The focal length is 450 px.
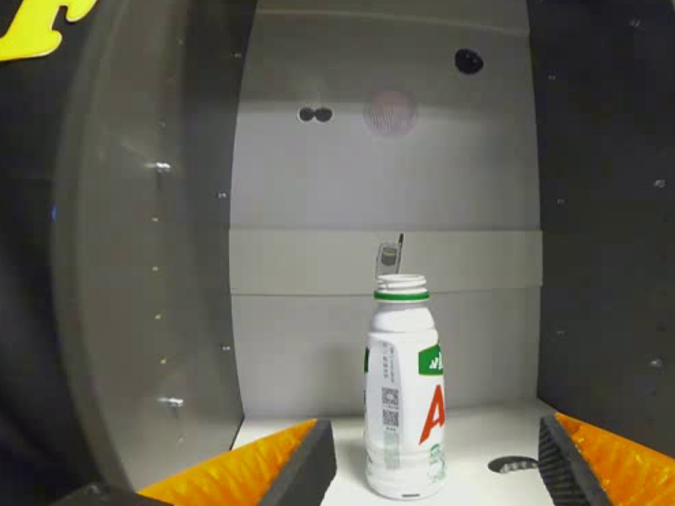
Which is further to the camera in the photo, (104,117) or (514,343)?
(514,343)

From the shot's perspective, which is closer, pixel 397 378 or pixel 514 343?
pixel 397 378

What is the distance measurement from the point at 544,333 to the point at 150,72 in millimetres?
477

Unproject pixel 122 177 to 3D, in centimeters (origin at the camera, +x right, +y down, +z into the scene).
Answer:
(-11.3, -4.0, 20.3)

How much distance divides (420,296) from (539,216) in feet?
0.793

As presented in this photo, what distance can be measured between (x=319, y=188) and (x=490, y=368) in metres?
0.303

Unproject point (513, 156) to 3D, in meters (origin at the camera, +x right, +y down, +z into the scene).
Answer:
(0.200, -0.127, 0.460)

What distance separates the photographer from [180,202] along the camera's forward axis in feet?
0.983

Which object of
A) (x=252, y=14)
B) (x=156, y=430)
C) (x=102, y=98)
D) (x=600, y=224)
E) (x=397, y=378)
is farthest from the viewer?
(x=252, y=14)

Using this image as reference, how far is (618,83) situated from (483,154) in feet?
0.617

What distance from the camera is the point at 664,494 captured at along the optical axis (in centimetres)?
7.2

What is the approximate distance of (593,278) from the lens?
35.2 centimetres

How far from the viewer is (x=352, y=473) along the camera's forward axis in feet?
1.141

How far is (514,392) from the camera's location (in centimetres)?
47.5

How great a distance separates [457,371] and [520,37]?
47.7cm

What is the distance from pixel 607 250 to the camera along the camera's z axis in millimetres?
331

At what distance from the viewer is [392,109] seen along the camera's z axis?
1.502 ft

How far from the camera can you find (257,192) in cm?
46.4

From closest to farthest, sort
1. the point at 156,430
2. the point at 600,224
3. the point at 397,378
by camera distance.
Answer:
1. the point at 156,430
2. the point at 397,378
3. the point at 600,224

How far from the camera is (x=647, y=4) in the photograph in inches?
8.99

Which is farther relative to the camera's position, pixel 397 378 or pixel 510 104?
pixel 510 104

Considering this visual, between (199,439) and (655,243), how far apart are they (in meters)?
0.387

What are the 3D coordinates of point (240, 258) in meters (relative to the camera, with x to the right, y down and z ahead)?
(-0.105, 0.008, 0.462)
